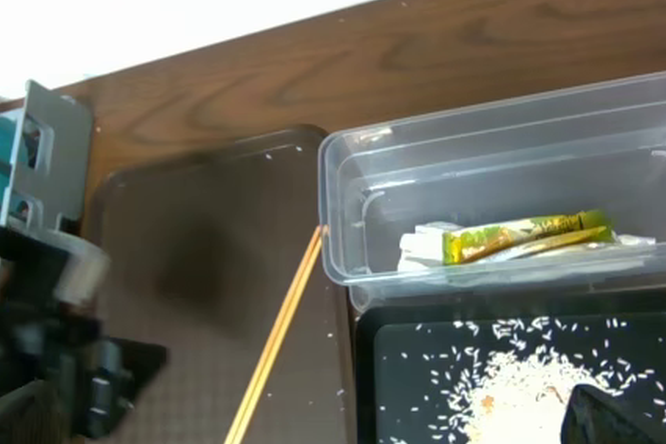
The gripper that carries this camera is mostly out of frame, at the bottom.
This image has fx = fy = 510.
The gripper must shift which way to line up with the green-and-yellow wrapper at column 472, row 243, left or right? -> right
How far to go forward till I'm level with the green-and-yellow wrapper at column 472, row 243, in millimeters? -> 318
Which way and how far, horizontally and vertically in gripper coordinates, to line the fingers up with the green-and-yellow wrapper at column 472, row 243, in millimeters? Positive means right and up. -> [138, -109]
